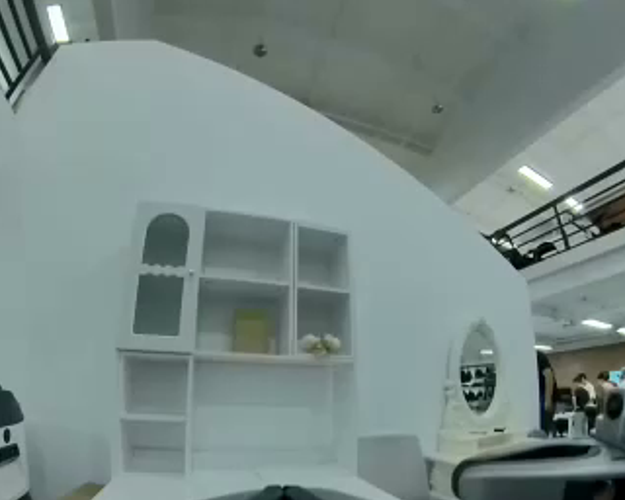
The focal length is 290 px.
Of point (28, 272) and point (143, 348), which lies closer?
point (143, 348)

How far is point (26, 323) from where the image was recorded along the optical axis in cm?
91.3

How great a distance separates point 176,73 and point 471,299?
231.3 centimetres

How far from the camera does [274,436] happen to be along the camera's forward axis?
3.585 feet

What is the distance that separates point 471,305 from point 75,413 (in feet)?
7.268

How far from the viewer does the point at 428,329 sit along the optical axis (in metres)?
1.570

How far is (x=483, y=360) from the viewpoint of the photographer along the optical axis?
5.457 feet

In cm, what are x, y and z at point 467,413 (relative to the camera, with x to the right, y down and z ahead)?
(92.0, 86.3, 142.5)

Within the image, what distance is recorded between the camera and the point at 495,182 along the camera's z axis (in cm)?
468.8

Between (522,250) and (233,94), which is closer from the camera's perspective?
(233,94)

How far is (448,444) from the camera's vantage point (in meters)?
1.301

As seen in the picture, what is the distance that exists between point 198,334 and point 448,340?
1363 millimetres

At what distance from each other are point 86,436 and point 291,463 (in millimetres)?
916

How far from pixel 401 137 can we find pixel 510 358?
374.1 cm

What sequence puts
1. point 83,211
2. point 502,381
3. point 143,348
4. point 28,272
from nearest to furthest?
point 143,348 < point 28,272 < point 83,211 < point 502,381

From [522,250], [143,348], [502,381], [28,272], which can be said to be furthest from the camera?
[522,250]

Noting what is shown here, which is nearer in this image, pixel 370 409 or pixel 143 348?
pixel 143 348

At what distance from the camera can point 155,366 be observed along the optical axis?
1.038m

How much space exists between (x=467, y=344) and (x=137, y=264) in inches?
70.57

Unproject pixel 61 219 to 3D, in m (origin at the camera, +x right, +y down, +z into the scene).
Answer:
(-1.157, -0.220, 1.146)

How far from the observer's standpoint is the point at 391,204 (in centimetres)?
181.6

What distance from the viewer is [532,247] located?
376.3 cm

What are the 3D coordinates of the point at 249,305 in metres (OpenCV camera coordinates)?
(-0.277, 0.238, 1.260)
